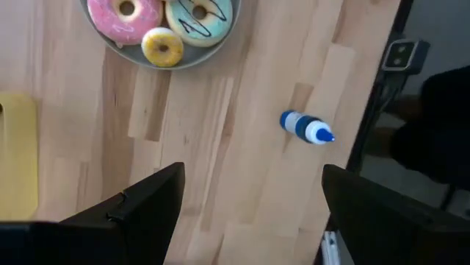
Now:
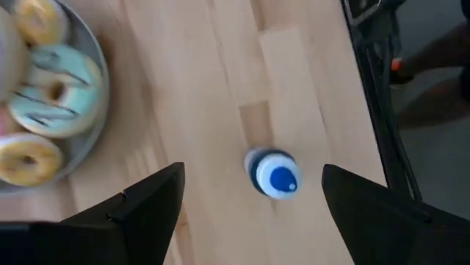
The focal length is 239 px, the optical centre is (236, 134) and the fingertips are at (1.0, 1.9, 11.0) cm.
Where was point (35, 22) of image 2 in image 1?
out of view
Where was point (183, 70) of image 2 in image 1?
[276, 41]
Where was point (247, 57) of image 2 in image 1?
[316, 55]
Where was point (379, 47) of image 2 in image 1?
[387, 91]
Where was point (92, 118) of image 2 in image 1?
[216, 42]
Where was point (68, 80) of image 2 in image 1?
[216, 10]
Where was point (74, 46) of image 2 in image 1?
out of view
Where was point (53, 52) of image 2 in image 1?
out of view
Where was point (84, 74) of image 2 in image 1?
[226, 12]
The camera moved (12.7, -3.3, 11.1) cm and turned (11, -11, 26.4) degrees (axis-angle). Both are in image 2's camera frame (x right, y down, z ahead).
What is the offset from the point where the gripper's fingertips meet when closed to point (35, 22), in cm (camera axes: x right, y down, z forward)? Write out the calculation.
Match in image 1: out of view, so can't triangulate
Estimated depth ~ 20.9 cm
Right of the camera ~ -17.9 cm
Down from the camera ~ -9.9 cm
From the fingertips = (right, down, depth) - fingertips = (-17.9, -9.9, 20.9) - (1.0, 1.9, 11.0) = (-18.9, -11.8, 9.9) cm
Is that point where the fingertips would close? no
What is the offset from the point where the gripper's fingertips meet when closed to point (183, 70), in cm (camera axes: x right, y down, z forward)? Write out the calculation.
Match in image 1: (276, 41)
Lens distortion: small
With the camera's turn undone = (276, 41) rotated by (-11, 11, -26.4) degrees = (285, 69)
Disparity in x = 285 - 183 = 102 px
Pixels from centre = 285 - 236 = 49 px
Depth = (focal length * move right - pixels from centre * move ahead) / disparity = (239 * 12.7 - 49 * 11.1) / 102 = (3035.3 - 543.9) / 102 = 2491.4 / 102 = 24.4 cm
Right of the camera = (x - centre x) * depth / focal length = (183 - 236) * 24.4 / 239 = -5.4 cm
Down from the camera = (y - centre y) * depth / focal length = (70 - 134) * 24.4 / 239 = -6.5 cm
From the fingertips = (right, down, depth) - fingertips = (-5.4, -6.5, 24.4) - (1.0, 1.9, 11.0) = (-6.4, -8.4, 13.4) cm
Is that point where the fingertips would close? no
